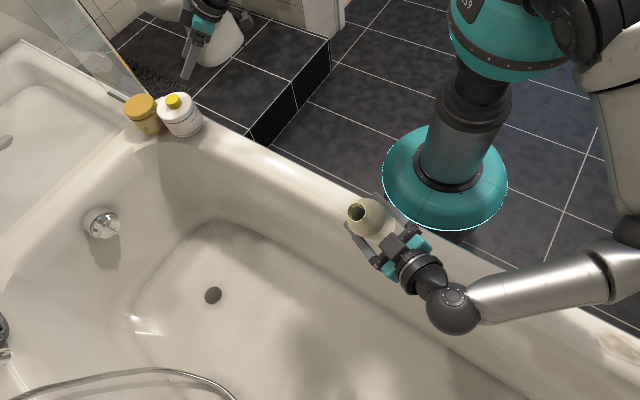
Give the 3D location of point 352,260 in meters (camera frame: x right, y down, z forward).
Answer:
(0.087, 0.161, 0.897)

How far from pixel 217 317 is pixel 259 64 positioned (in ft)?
3.66

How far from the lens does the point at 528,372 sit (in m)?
0.78

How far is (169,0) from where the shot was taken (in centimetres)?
119.5

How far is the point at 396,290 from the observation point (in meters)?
0.88

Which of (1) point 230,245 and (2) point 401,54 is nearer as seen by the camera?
(1) point 230,245

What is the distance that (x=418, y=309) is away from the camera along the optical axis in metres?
0.89

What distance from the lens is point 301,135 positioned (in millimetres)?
1584

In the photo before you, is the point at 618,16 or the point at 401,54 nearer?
the point at 618,16

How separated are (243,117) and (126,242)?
0.68m

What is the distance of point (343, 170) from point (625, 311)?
109.2cm

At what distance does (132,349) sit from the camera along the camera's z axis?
101.3 centimetres

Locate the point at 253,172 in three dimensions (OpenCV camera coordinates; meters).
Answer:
(-0.166, -0.069, 0.842)

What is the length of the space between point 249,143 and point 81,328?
687 mm

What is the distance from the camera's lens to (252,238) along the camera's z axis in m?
1.17

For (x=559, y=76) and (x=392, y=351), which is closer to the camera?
(x=392, y=351)

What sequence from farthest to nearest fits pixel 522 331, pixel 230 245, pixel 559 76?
pixel 559 76 → pixel 230 245 → pixel 522 331

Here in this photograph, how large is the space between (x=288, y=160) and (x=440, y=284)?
50.0 centimetres

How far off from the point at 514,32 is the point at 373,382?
0.89 meters

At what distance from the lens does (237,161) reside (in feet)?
2.81

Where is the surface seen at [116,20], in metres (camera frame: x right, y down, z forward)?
(-1.061, -0.936, 1.755)

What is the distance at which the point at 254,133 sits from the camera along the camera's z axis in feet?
4.70

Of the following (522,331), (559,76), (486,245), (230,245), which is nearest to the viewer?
(522,331)
